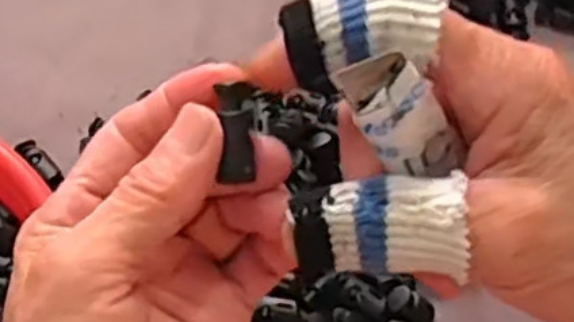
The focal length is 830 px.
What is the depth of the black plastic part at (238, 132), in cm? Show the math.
Edge pixels: (234, 81), (237, 185)
Physical size ~ 2.8 cm
Apparent size = sqrt((237 - 234)**2 + (185 - 81)**2) = 104 px
Distance = focal length * physical size / apparent size = 830 * 2.8 / 104 = 22.3 cm
